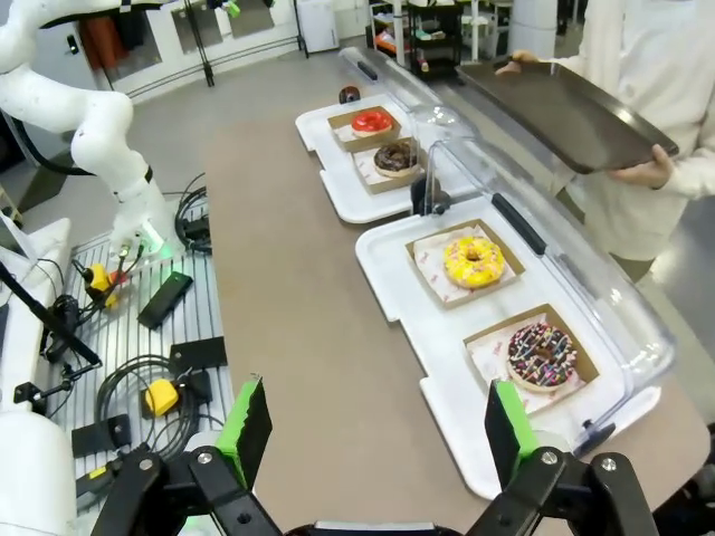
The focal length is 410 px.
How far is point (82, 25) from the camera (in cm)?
254.9
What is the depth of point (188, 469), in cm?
9.2
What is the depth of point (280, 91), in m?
3.030
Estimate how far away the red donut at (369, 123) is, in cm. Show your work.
Real span ≈ 9.0 cm
Edge pixels: (352, 127), (390, 118)
Apparent span = sqrt((390 - 352)^2 + (127 - 118)^2) = 39 px
Distance from the camera = focal length * real span / apparent span = 410 * 9.0 / 39 = 94.6 cm
